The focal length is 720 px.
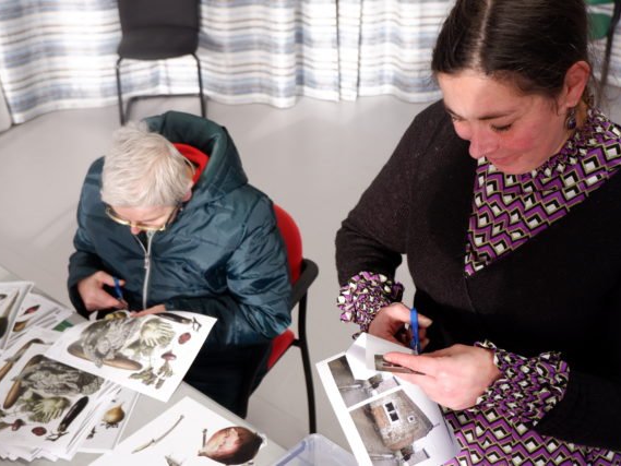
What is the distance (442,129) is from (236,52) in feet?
11.1

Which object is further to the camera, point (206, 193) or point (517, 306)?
point (206, 193)

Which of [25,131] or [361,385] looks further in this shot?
[25,131]

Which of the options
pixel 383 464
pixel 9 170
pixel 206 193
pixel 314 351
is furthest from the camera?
pixel 9 170

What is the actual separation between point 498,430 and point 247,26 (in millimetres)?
3647

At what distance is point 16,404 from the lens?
1.59m

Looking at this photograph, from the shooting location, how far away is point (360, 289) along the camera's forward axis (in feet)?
5.10

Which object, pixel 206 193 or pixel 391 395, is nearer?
pixel 391 395

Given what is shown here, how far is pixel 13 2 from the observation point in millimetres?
4236

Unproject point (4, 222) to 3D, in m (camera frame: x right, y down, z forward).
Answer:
(-1.58, -0.06, 3.69)

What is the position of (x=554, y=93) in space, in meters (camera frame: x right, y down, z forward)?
(0.39, -0.22, 1.15)

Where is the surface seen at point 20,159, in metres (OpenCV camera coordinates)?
(-1.71, -0.43, 4.22)

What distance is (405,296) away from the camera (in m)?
3.20

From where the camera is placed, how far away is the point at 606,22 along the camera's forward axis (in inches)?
168

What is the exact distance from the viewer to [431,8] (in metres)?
4.44

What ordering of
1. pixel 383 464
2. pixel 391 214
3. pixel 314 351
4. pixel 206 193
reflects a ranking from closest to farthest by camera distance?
pixel 383 464 → pixel 391 214 → pixel 206 193 → pixel 314 351

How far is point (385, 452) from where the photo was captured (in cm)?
133

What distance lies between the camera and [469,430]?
143 cm

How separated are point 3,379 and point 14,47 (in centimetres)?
324

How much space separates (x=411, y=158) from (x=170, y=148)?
711mm

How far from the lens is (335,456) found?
5.06 feet

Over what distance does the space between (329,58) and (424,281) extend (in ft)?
10.9

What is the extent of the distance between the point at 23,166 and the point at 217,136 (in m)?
2.59
